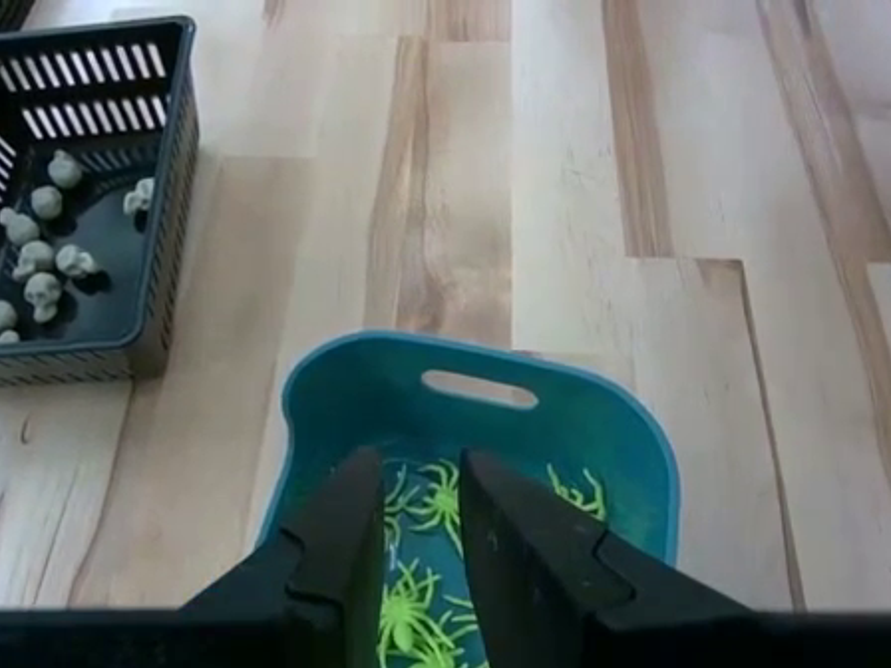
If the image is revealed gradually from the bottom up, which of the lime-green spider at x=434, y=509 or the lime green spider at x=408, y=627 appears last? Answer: The lime-green spider
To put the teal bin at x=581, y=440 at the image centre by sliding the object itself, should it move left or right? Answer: Left
